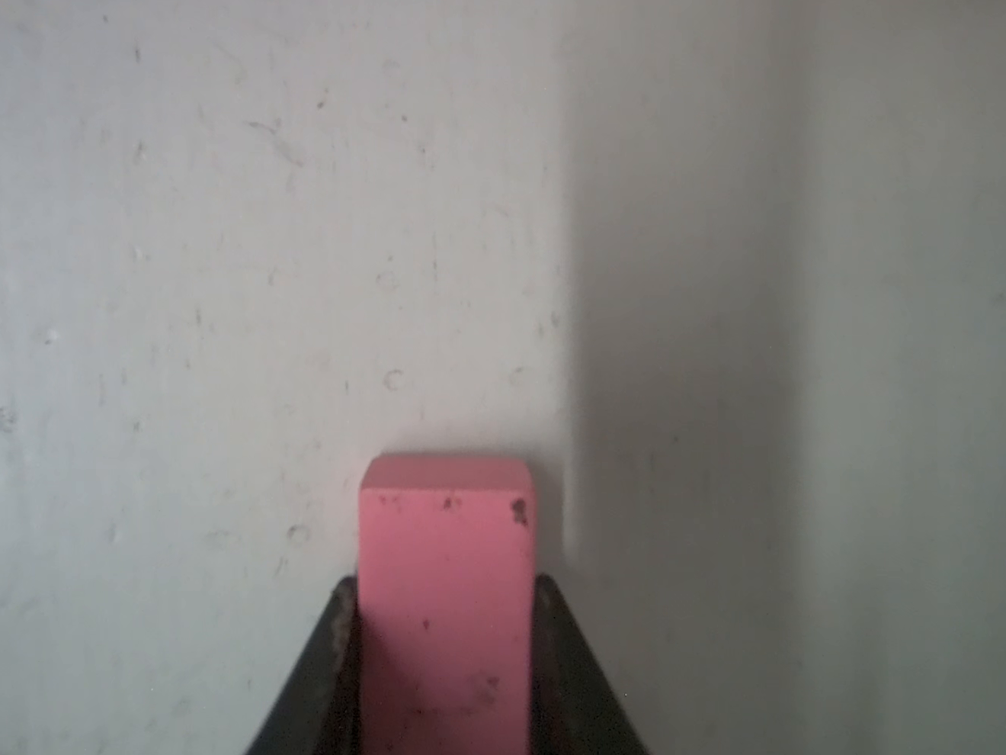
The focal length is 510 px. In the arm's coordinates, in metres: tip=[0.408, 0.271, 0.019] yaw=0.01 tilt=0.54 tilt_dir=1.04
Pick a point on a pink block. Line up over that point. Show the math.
Pink block: at (445, 534)
Where the gripper would land: (448, 604)
Error right in the image ≈ -0.004 m
Error up in the image ≈ 0.018 m
Image right, in the arm's axes = (cos(yaw), sin(yaw)) = (cos(0.01), sin(0.01)) = (1.000, 0.010)
Image up, in the arm's axes = (-sin(yaw), cos(yaw)) = (-0.010, 1.000)
Move = error right × image right + error up × image up = -0.004 × (1.000, 0.010) + 0.018 × (-0.010, 1.000) = (-0.004, 0.018) m
New position = tip + move = (0.408, 0.271) + (-0.004, 0.018) = (0.404, 0.289) m
Length of the move = √((-0.004)² + 0.018²) = 0.018 m
Lined up to begin with (within 0.02 m)? 0.018 < 0.02, so yes
